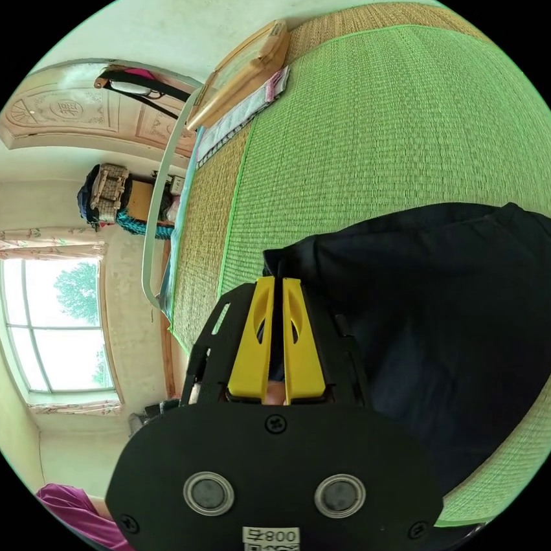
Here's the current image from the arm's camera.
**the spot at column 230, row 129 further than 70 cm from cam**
no

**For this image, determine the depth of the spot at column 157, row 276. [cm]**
236.0 cm.

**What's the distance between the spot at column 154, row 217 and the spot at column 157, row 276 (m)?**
That's roughly 2.236 m.

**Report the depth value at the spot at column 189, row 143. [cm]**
112.7 cm or so.

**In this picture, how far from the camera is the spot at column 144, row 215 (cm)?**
159.2 cm.

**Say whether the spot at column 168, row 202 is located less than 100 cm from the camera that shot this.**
no

